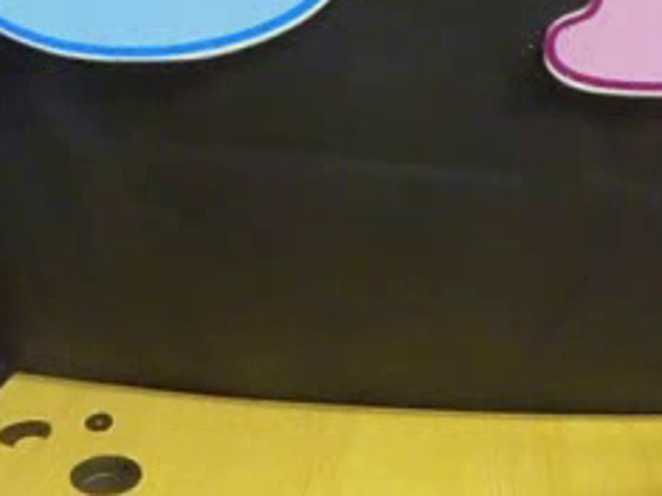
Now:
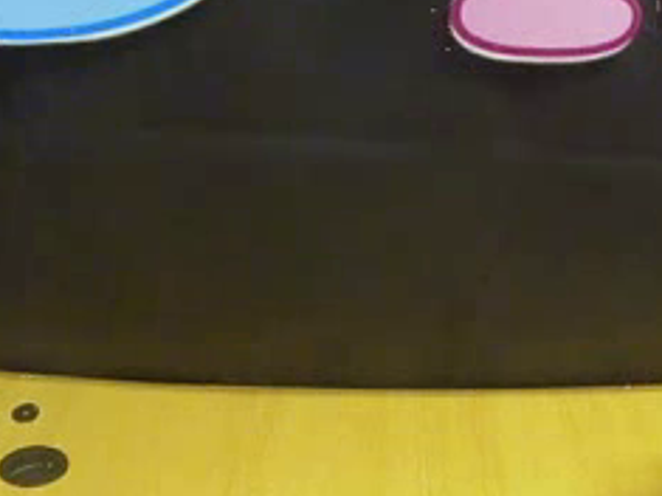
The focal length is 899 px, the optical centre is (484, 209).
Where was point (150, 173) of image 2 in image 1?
[239, 191]
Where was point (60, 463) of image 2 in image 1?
[132, 473]
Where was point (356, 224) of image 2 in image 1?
[441, 247]
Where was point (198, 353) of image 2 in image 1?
[276, 369]
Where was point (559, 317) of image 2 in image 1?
[635, 344]
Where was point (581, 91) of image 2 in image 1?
out of view
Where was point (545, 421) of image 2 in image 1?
[615, 446]
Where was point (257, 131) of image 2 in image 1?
[349, 153]
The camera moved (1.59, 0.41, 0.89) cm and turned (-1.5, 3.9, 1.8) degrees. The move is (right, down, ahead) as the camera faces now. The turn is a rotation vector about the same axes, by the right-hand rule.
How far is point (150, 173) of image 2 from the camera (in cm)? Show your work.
Same point in image 1: (239, 191)
Lens distortion: too large to triangulate
Depth by eye ≈ 54.4 cm
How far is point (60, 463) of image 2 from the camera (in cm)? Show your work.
Same point in image 1: (132, 473)
Lens distortion: too large to triangulate
Depth by eye ≈ 57.8 cm
